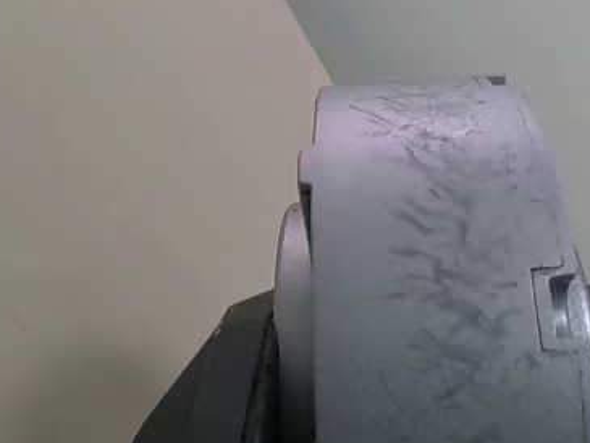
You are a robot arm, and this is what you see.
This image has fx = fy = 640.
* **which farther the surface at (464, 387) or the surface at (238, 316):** the surface at (238, 316)
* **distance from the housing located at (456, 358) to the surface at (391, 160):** 1.0 inches
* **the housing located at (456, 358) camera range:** 2.6 inches
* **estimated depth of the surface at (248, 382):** 2.8 inches
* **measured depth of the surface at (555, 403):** 2.5 inches
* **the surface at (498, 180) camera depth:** 3.0 inches
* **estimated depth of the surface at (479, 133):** 3.2 inches
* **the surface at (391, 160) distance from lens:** 3.1 inches
